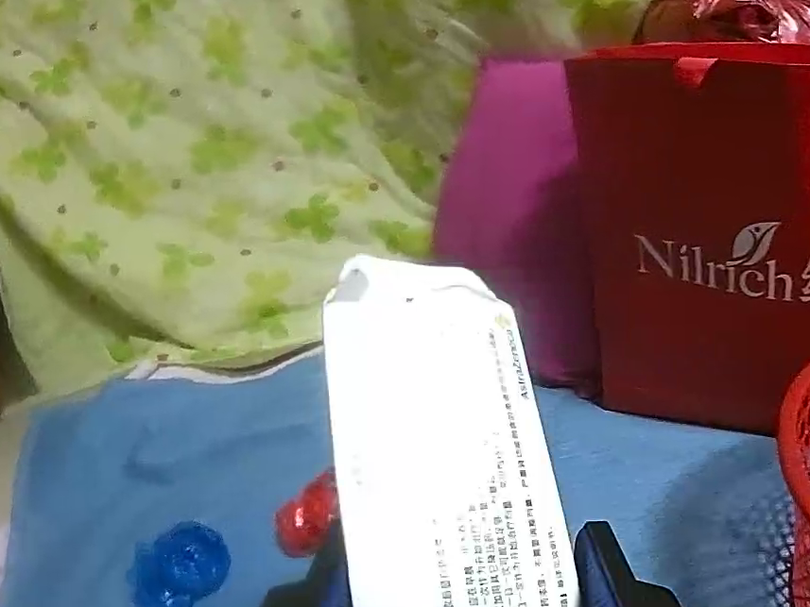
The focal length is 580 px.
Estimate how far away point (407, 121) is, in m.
0.927
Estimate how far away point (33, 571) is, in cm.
53.3
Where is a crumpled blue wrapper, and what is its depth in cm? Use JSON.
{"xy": [180, 568], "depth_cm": 44.0}
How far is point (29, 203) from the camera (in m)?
0.810
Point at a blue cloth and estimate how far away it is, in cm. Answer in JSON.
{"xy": [107, 486], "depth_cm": 64.0}
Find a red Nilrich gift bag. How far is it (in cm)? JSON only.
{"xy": [797, 231], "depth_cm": 32.7}
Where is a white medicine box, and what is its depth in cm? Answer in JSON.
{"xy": [456, 524], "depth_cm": 10.3}
